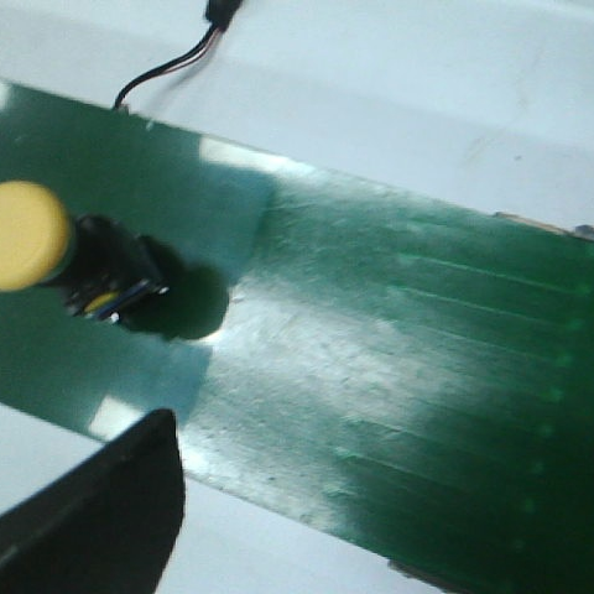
The lateral move that lines the hand up with the yellow button near (31, 223) is twelve centimetres to the left.
The fingertips would draw even with the yellow button near (31, 223) after a forward move of nine centimetres.
